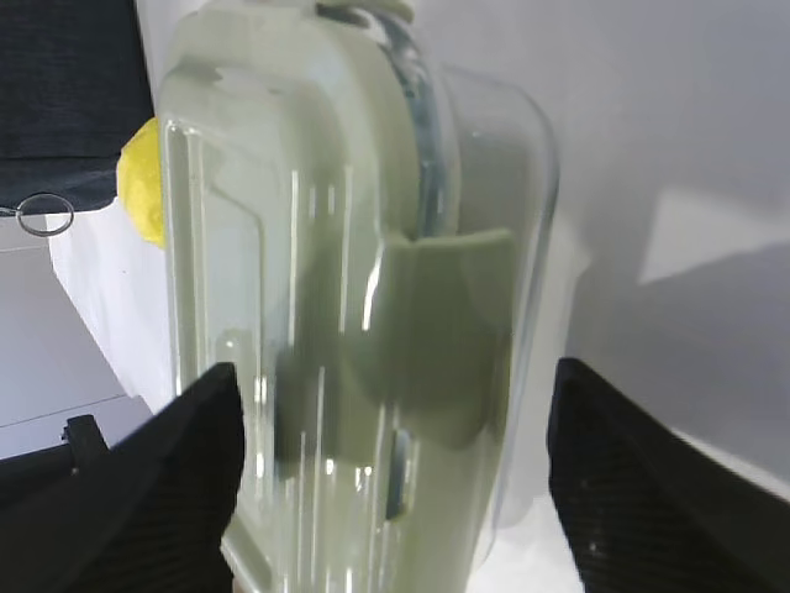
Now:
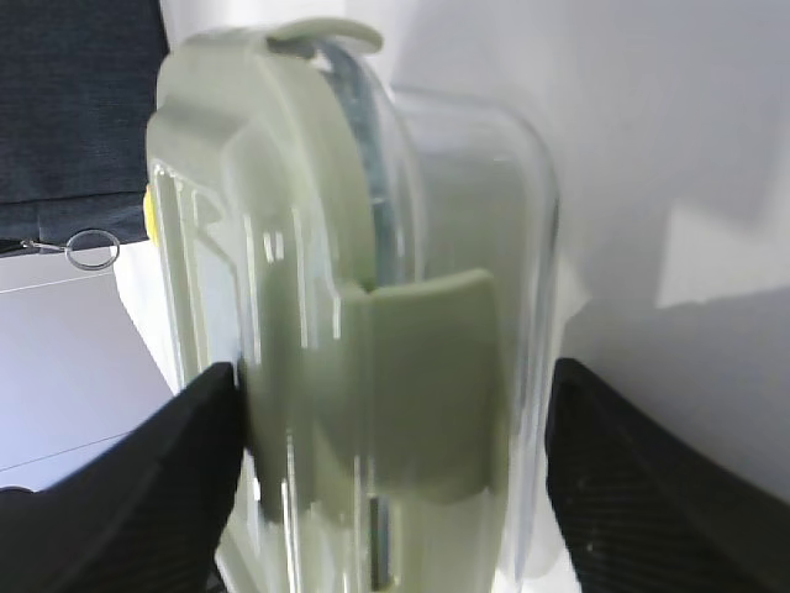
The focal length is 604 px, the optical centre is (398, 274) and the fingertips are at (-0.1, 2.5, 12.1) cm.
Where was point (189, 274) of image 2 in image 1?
[195, 234]
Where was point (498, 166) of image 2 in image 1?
[509, 140]
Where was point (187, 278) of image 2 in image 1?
[191, 238]
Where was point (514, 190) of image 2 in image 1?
[518, 168]
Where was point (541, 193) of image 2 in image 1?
[545, 168]
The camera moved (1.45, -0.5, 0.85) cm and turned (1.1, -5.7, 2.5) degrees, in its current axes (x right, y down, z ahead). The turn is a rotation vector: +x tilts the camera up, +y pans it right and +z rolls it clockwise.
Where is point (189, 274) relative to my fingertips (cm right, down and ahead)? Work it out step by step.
Same point in image 1: (195, 234)
Lens distortion: small
Corrected for the turn = (195, 234) rotated by (-1.1, 5.7, -2.5) degrees = (259, 254)
Disparity in x = 259 - 189 = 70 px
Pixels from centre = 259 - 398 = -139 px
Depth = (focal length * move right - pixels from centre * move ahead) / disparity = (604 * 1.45 - (-139) * 0.85) / 70 = (875.8 - (-118.15)) / 70 = 993.95 / 70 = 14.2 cm
Right of the camera = (x - centre x) * depth / focal length = (189 - 398) * 14.2 / 604 = -4.9 cm
Down from the camera = (y - centre y) * depth / focal length = (274 - 274) * 14.2 / 604 = 0.0 cm
Offset = (right, down, depth) - fingertips = (-4.9, 0.0, 14.2) - (-0.1, 2.5, 12.1) = (-4.8, -2.5, 2.1) cm
Between the fingers? no
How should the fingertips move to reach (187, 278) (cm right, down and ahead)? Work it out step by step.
Same point in image 1: (191, 238)
Lens distortion: small
Corrected for the turn = (191, 238) rotated by (-1.1, 5.7, -2.5) degrees = (255, 258)
Disparity in x = 255 - 187 = 68 px
Pixels from centre = 255 - 398 = -143 px
Depth = (focal length * move right - pixels from centre * move ahead) / disparity = (604 * 1.45 - (-143) * 0.85) / 68 = (875.8 - (-121.55)) / 68 = 997.35 / 68 = 14.7 cm
Right of the camera = (x - centre x) * depth / focal length = (187 - 398) * 14.7 / 604 = -5.1 cm
Down from the camera = (y - centre y) * depth / focal length = (278 - 274) * 14.7 / 604 = 0.1 cm
Offset = (right, down, depth) - fingertips = (-5.1, 0.1, 14.7) - (-0.1, 2.5, 12.1) = (-5.0, -2.4, 2.6) cm
Between the fingers? no
